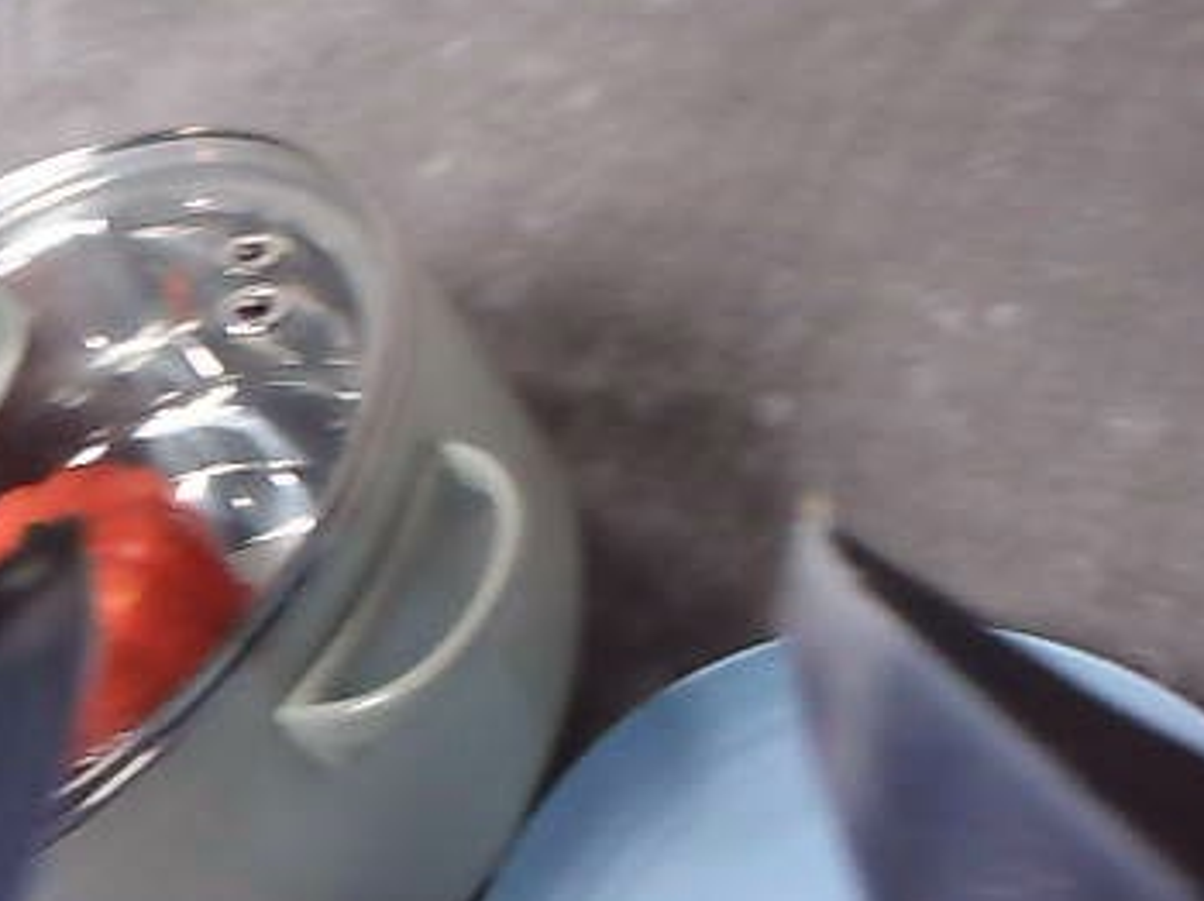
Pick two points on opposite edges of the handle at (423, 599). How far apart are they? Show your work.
Real span ≈ 7.0 cm
Edges: (327, 761), (502, 469)
Span in the image = sqrt((502 - 327)^2 + (761 - 469)^2) = 340 px
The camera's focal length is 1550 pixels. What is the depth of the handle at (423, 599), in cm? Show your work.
Depth = focal length * real span / span in the image = 1550 * 7.0 / 340 = 31.9 cm
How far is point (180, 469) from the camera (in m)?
0.499
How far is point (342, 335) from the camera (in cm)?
41.6
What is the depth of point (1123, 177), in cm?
47.3
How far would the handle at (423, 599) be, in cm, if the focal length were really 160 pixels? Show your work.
Depth = focal length * real span / span in the image = 160 * 7.0 / 340 = 3.3 cm
